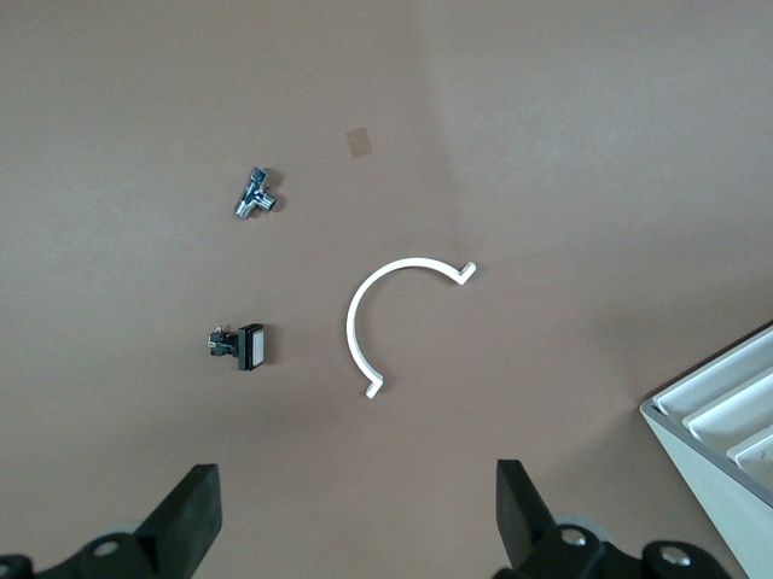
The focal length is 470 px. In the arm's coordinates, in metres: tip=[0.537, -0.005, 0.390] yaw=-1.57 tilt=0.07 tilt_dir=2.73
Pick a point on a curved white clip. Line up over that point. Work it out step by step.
Curved white clip: pixel (460, 276)
Going straight down, the gripper lands at: (391, 296)
Gap right in the image ≈ 0.081 m
Gap up in the image ≈ 0.025 m
Image right, in the arm's axes = (cos(yaw), sin(yaw)) = (cos(-1.57), sin(-1.57)) = (0.001, -1.000)
Image up, in the arm's axes = (-sin(yaw), cos(yaw)) = (1.000, 0.001)
Move = gap right · image right + gap up · image up = 0.081 · (0.001, -1.000) + 0.025 · (1.000, 0.001) = (0.025, -0.081) m
Target = tip + move = (0.537, -0.005) + (0.025, -0.081) = (0.562, -0.086) m
Length of the move = √(0.025² + (-0.081)²) = 0.085 m
Lined up already (within 0.02 m)? 0.085 ≥ 0.02, so no
